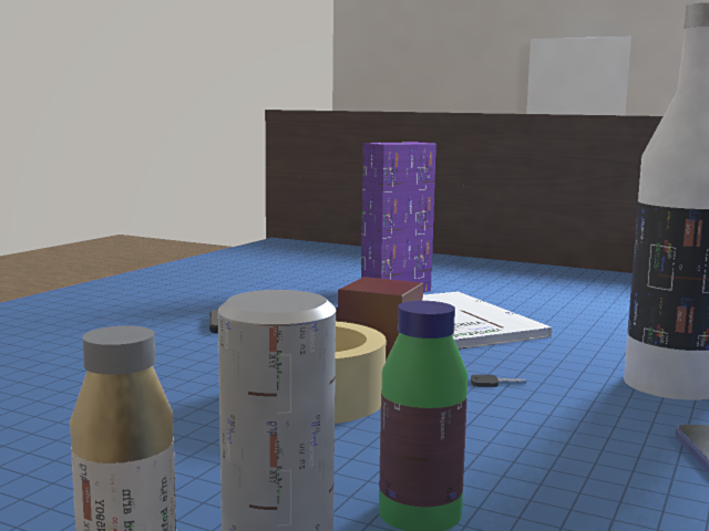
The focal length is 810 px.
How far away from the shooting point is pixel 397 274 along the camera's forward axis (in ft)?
3.159

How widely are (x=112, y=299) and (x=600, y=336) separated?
541 mm

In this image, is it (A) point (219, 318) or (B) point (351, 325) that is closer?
(A) point (219, 318)

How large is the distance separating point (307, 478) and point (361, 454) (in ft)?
0.560

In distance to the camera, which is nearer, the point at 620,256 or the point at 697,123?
the point at 697,123

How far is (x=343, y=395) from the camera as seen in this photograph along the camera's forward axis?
576 millimetres

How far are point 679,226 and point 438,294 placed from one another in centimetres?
36.3

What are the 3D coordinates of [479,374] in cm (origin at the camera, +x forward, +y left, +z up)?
(67.8, -10.4, -9.1)

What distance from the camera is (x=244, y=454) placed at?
357 mm

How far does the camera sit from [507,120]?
118.0 cm

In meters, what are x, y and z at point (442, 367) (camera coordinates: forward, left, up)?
(0.417, -0.045, -0.053)

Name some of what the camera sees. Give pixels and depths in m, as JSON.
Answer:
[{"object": "key", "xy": [492, 381], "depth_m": 0.662}, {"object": "box", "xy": [398, 211], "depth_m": 0.948}, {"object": "bottle", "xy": [122, 436], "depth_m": 0.338}]

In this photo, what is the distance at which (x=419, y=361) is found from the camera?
1.369 feet

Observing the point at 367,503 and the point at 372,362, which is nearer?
the point at 367,503

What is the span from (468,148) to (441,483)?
0.849 metres

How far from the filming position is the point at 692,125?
60.9cm

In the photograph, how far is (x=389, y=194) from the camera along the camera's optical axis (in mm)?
935

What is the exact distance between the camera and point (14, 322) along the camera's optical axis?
0.831 meters
